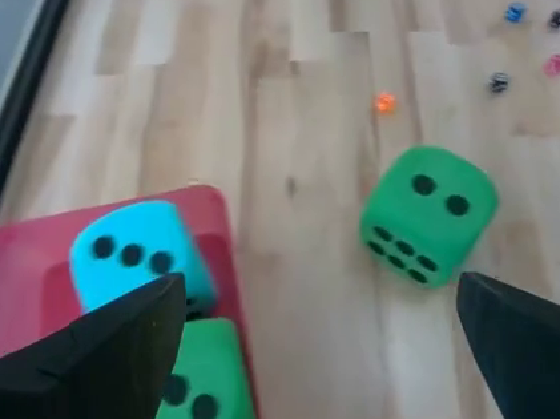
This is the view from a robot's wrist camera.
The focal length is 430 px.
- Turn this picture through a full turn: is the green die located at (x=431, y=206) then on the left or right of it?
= right
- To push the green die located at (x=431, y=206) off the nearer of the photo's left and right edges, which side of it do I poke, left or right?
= left
